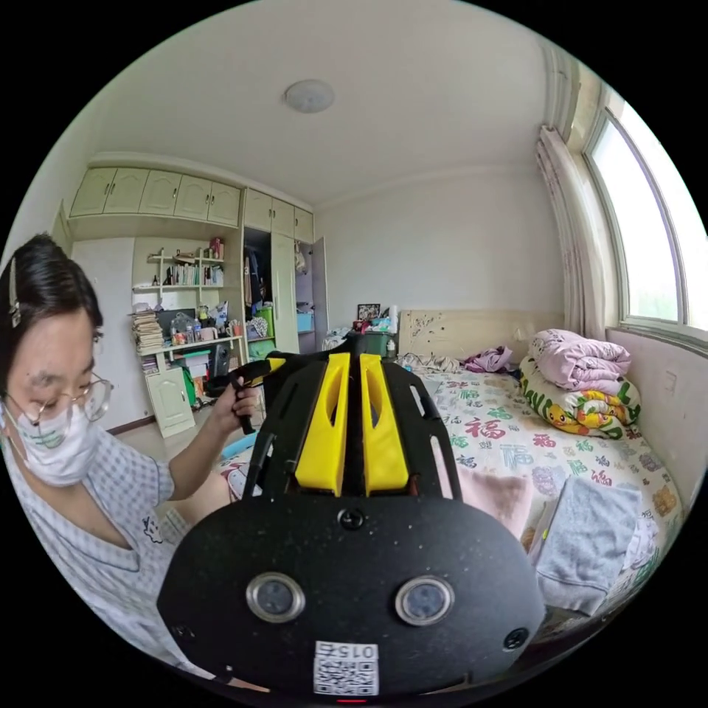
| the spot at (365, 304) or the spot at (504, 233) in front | spot at (504, 233) |
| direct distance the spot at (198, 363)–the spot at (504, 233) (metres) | 5.74 |
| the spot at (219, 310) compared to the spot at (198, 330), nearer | spot at (198, 330) |
